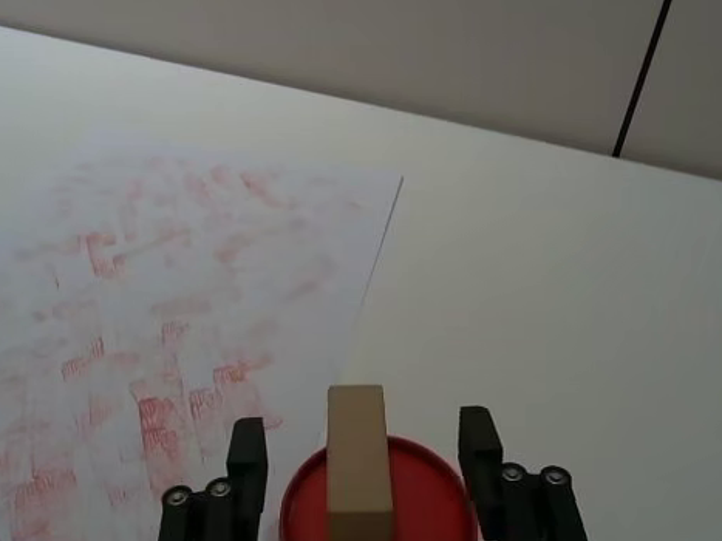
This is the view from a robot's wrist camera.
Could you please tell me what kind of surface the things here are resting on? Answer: A plain white tabletop
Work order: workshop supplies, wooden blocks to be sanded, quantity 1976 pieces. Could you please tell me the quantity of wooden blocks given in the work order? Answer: The work order gives a quantity of 1976 pieces.
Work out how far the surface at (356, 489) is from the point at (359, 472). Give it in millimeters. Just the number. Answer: 4
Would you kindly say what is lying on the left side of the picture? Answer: It is a white sheet of paper covered in reddish marks.
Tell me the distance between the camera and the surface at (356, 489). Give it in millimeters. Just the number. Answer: 154
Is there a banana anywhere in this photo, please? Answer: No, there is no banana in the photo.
